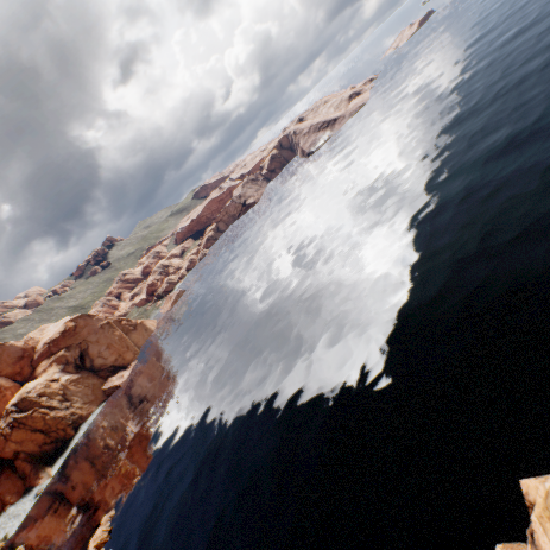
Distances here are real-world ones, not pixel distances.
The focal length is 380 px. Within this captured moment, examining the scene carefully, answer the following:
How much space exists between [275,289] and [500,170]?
37952mm

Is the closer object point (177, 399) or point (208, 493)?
point (208, 493)

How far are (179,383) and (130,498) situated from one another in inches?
794

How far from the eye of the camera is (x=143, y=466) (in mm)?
53766

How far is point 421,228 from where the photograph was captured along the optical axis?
1829 inches

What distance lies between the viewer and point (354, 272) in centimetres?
5051

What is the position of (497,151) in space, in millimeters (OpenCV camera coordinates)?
(27409, -15219, 46673)

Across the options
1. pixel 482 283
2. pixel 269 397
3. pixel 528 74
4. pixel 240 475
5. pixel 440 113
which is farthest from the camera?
pixel 440 113

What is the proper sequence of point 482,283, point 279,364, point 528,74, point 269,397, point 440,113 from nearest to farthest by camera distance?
point 482,283, point 269,397, point 279,364, point 528,74, point 440,113

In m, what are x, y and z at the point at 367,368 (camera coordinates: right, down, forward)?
(8.62, 8.71, 35.22)

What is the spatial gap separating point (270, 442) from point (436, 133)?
57135 millimetres

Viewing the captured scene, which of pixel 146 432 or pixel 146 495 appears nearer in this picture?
pixel 146 495

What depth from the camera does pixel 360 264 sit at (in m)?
51.0

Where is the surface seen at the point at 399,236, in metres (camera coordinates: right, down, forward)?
(16.06, -4.88, 48.75)

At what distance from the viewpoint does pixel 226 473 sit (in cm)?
3906

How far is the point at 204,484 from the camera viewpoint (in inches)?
1590

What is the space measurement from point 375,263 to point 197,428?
1253 inches

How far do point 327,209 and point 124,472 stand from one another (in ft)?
192

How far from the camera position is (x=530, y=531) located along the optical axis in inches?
401

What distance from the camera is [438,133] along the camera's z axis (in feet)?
212

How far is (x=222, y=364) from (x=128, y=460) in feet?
67.4

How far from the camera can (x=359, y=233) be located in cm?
5848

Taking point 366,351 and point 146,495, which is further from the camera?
point 146,495
